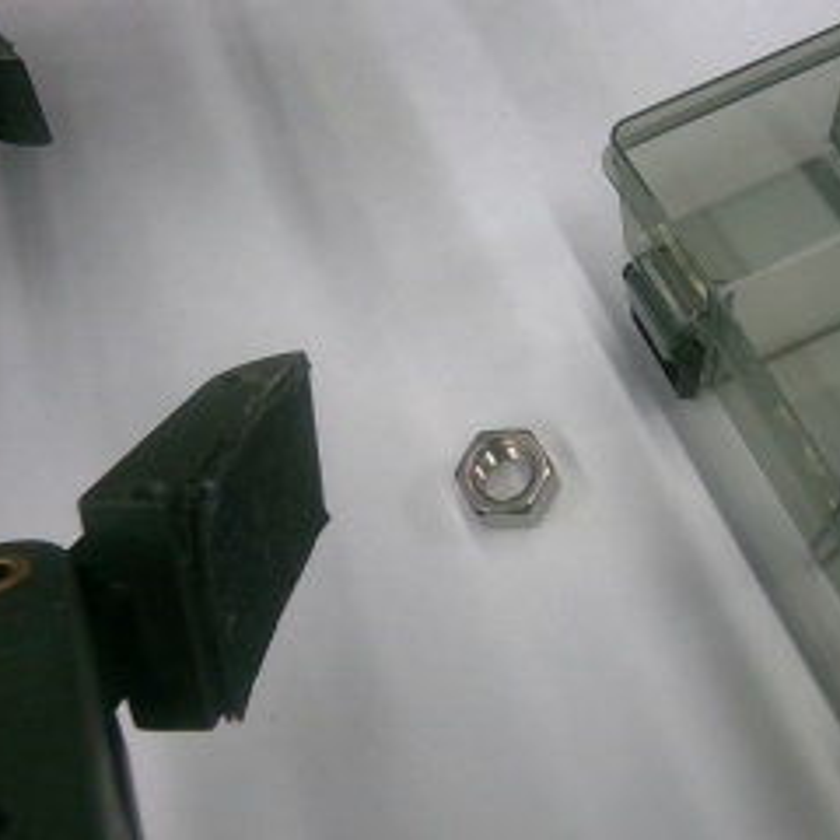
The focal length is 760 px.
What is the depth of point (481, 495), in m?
0.172
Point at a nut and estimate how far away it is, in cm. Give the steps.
Position in the image: (505, 470)
Opposite edges: (456, 479), (554, 479)
Size in the image = 554 - 456 = 98 px
Actual size: about 2.2 cm
Depth = focal length * actual size / size in the image = 760 * 2.2 / 98 = 17.1 cm
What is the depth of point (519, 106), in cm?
23.0
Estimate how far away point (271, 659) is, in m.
0.175
